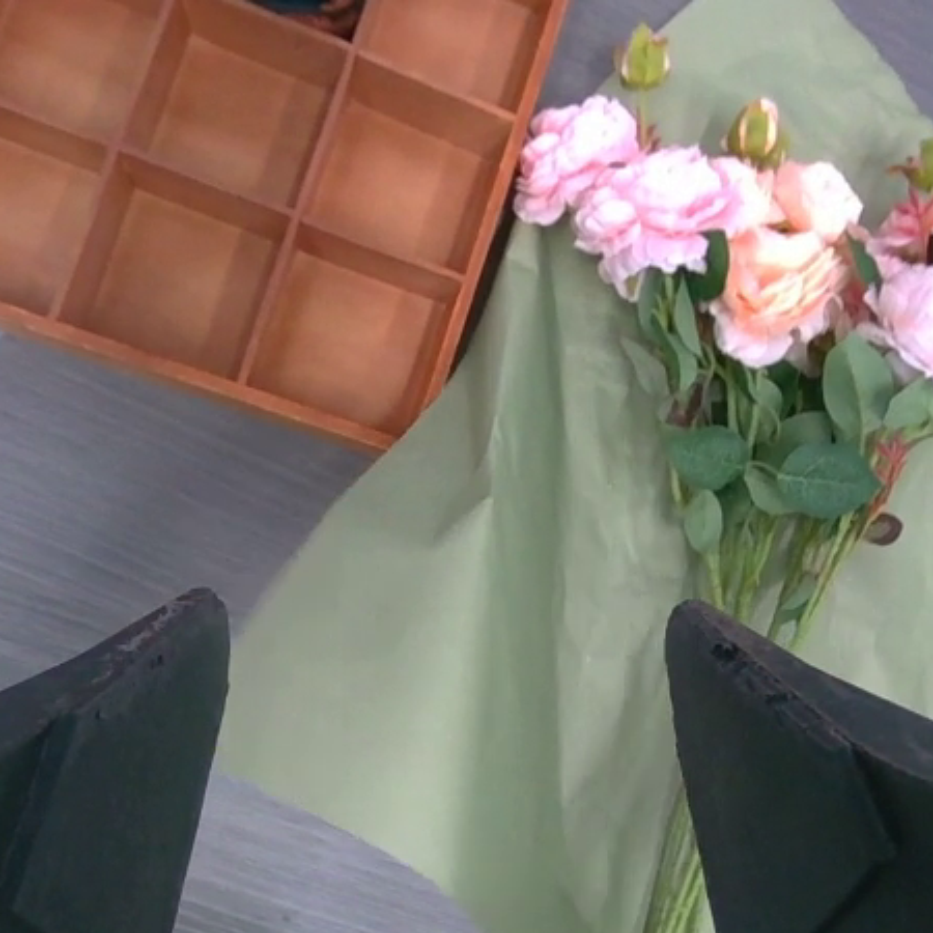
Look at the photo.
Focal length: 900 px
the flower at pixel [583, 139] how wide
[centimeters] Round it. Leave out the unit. 6
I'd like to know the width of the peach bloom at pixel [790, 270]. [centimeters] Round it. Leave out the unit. 5
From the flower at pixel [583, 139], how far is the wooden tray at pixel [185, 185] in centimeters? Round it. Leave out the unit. 19
